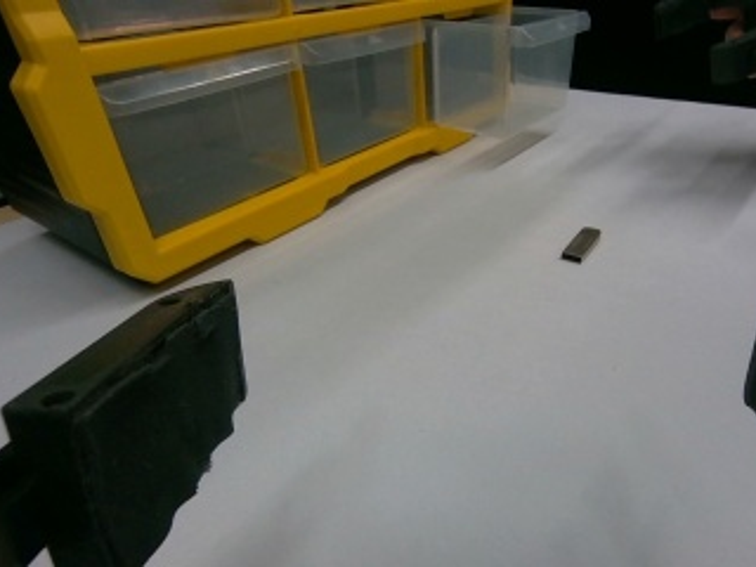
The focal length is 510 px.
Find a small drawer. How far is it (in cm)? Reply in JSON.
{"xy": [201, 116], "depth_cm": 27.1}
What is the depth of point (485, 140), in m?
0.474
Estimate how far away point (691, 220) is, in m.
0.328
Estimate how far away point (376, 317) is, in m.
0.251
